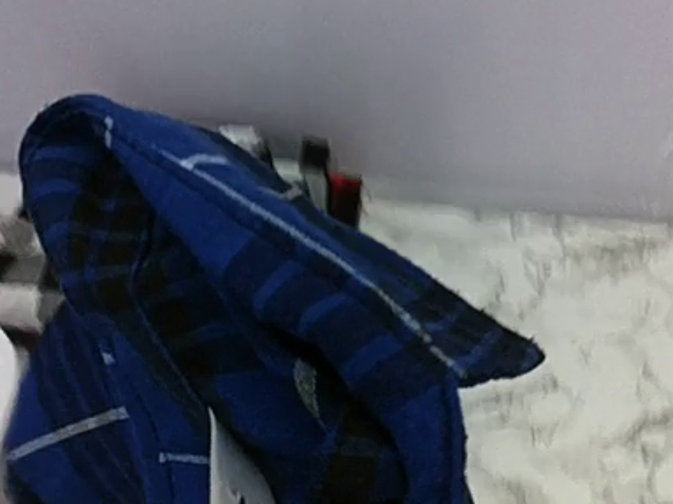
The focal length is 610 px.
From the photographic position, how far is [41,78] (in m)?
0.52

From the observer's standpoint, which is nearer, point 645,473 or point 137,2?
point 645,473

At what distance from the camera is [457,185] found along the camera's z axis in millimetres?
571

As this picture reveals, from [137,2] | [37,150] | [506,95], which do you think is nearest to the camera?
[37,150]

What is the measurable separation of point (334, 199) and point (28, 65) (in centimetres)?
31.9

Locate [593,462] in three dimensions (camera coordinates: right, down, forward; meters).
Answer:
(0.192, 0.164, 0.415)

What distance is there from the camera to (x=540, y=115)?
49.7cm

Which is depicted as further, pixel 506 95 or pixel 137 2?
pixel 506 95

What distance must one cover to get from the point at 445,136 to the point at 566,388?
243mm

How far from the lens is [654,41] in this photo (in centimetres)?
42.1

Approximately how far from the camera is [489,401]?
17.72 inches

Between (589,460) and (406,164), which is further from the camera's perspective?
(406,164)

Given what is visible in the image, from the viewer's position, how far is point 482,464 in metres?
0.42

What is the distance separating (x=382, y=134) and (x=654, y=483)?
14.79 inches

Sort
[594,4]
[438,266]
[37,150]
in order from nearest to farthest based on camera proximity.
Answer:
[37,150] < [594,4] < [438,266]

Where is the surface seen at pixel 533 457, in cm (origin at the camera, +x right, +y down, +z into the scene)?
(14.4, 15.6, 42.0)

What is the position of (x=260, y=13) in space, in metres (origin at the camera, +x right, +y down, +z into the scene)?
(-0.061, -0.186, 0.448)

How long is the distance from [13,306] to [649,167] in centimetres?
56.0

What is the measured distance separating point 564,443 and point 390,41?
0.34 m

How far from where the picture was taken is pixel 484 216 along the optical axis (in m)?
0.57

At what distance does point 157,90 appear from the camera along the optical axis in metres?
0.52

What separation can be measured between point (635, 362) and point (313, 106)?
0.36 meters

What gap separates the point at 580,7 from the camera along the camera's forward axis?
40.9cm
